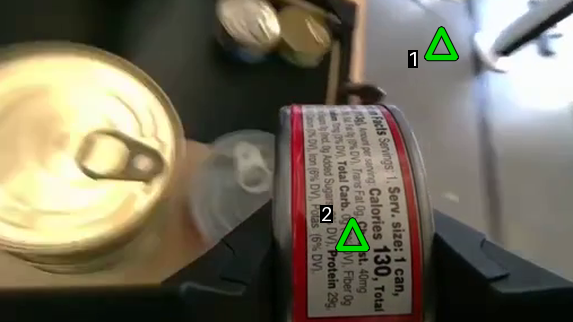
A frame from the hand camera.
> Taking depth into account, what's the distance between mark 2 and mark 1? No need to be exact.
2289 mm or so.
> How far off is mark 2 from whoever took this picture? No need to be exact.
Close to 75 mm.
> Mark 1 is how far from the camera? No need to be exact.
The camera is 2059 mm from mark 1.
